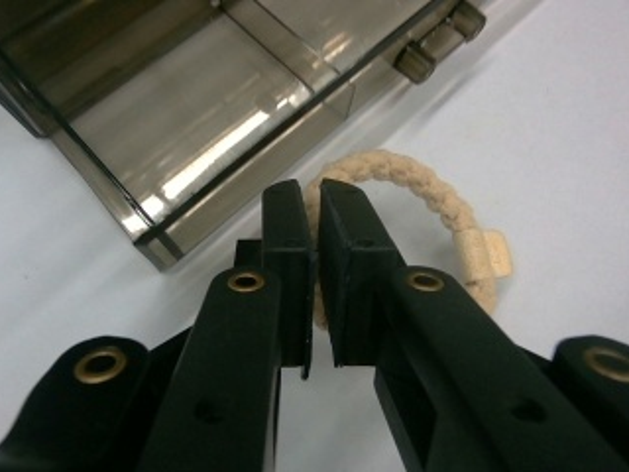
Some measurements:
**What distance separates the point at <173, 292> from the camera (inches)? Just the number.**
5.0

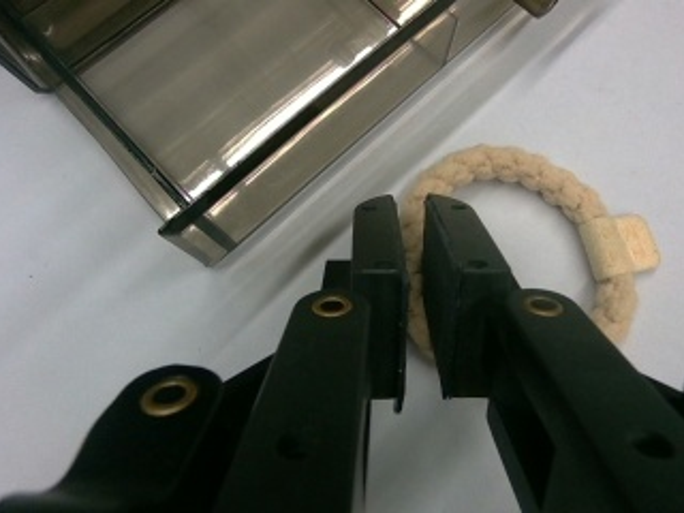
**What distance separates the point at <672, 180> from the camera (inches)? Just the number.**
4.4

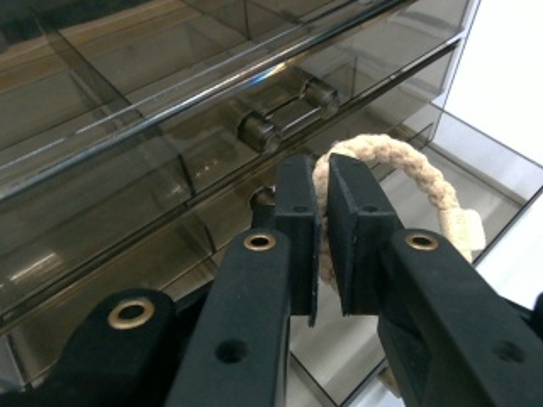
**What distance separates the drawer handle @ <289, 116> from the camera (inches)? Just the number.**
4.6

